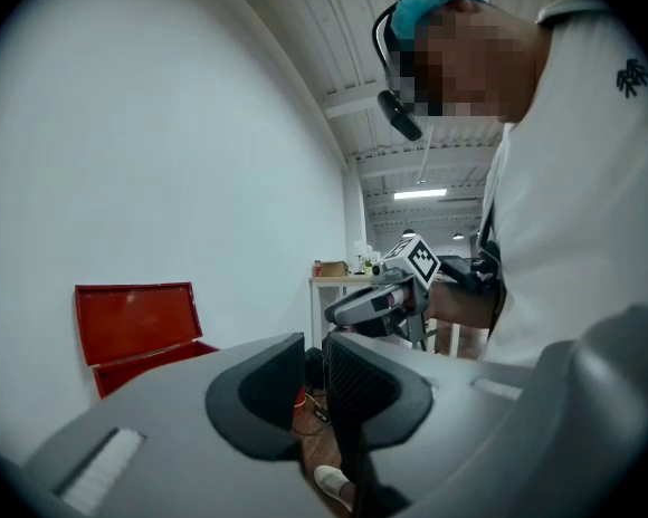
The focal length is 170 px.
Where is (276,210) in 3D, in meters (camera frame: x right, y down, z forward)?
(-0.281, -0.288, 0.956)

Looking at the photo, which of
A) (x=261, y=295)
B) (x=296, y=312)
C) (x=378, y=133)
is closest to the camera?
(x=261, y=295)

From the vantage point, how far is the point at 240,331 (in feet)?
2.22

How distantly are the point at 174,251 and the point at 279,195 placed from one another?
68.1 cm

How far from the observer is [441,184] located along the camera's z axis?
8.954 feet

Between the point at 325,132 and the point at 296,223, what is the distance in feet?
4.10

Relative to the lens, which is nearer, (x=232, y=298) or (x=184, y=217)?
(x=184, y=217)

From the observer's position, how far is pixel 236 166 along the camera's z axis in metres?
0.69

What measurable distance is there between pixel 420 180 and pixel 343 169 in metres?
1.62

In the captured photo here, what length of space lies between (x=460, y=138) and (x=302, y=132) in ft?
7.80

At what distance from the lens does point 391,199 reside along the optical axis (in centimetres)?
325.8

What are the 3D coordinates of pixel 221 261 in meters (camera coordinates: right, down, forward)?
(-0.418, 0.013, 0.628)

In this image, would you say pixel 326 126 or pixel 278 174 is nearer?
pixel 278 174

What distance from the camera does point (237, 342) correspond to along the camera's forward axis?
0.65 meters

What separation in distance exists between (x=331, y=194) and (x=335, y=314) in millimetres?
1764

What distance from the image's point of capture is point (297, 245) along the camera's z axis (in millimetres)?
1144

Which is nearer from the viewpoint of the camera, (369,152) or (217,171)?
(217,171)

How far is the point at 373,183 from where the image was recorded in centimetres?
292.8

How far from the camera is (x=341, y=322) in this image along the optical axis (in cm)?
21.3

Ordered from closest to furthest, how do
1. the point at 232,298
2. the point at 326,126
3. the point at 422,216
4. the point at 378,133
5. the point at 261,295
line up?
the point at 232,298, the point at 261,295, the point at 326,126, the point at 378,133, the point at 422,216

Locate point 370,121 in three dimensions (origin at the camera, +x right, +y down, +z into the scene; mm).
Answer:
(573, -1696, 1685)

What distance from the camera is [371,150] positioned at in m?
2.19

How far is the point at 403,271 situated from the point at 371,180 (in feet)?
10.01
